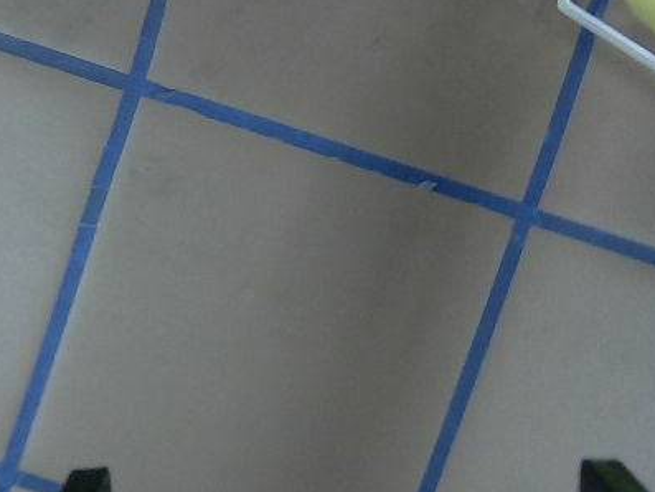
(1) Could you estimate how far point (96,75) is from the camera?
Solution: 42.6 cm
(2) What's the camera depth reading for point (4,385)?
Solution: 44.6 cm
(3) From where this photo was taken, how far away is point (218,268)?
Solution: 44.5 cm
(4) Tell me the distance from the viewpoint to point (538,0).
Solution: 43.6 cm
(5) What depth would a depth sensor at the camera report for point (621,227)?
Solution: 45.6 cm
